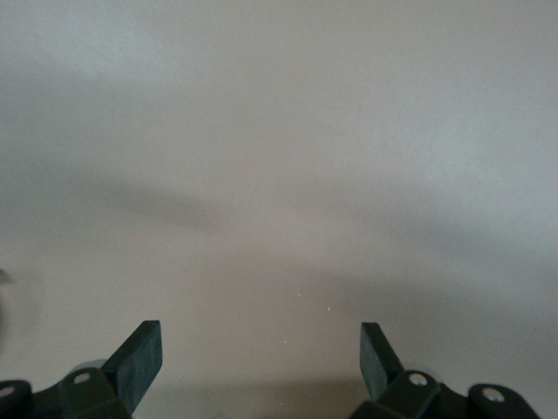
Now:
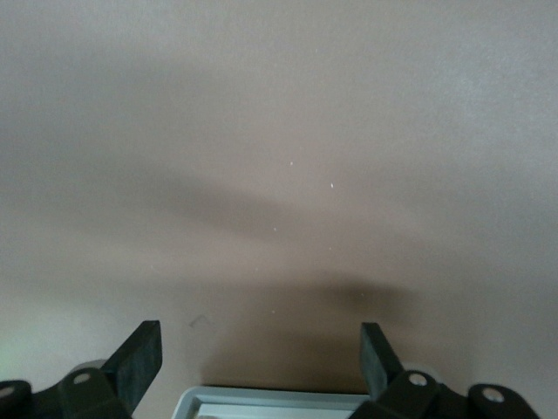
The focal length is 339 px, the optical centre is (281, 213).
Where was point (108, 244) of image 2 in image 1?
hidden
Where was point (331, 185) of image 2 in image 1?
[328, 308]
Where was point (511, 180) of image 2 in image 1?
[450, 300]
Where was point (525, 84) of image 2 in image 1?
[454, 241]
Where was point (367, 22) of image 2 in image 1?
[353, 204]
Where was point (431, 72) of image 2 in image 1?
[395, 234]
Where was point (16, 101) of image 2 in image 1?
[76, 253]
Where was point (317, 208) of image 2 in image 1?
[317, 324]
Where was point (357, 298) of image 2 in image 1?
[347, 388]
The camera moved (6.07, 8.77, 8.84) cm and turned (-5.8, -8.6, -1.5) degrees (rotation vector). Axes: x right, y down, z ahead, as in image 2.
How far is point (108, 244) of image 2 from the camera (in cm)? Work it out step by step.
Match in image 1: hidden, so can't triangulate
Depth ≈ 30.2 cm
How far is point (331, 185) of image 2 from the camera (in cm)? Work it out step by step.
Match in image 1: (328, 308)
Lens distortion: small
Corrected for the turn = (328, 308) rotated by (5.8, 8.6, 1.5) degrees = (378, 276)
Parallax in y = 276 - 185 = 91 px
Pixels from centre = 276 - 213 = 63 px
Depth = (focal length * move down - pixels from centre * move ahead) / parallax = (339 * 8.77 - 63 * 8.84) / 91 = (2973.03 - 556.92) / 91 = 2416.11 / 91 = 26.6 cm
